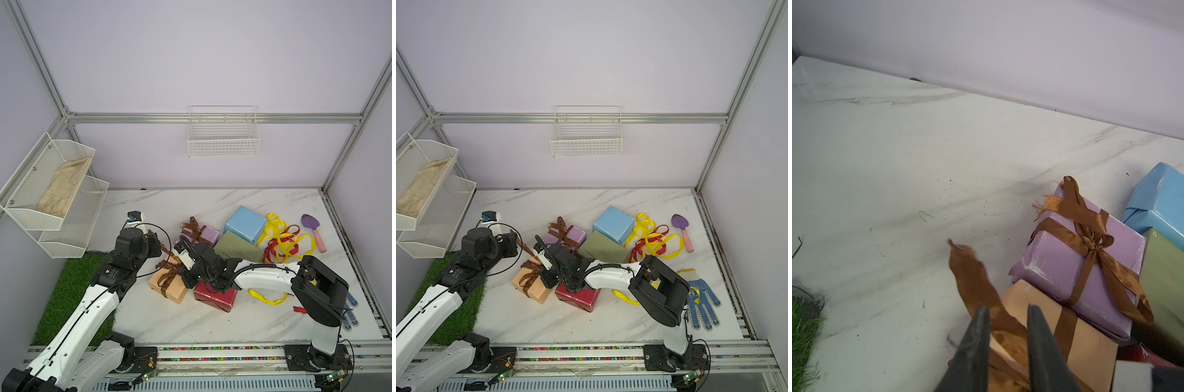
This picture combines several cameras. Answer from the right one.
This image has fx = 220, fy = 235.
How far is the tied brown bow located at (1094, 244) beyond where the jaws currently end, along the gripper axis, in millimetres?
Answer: 156 millimetres
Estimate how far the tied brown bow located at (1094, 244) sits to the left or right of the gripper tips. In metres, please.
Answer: 0.102 metres right
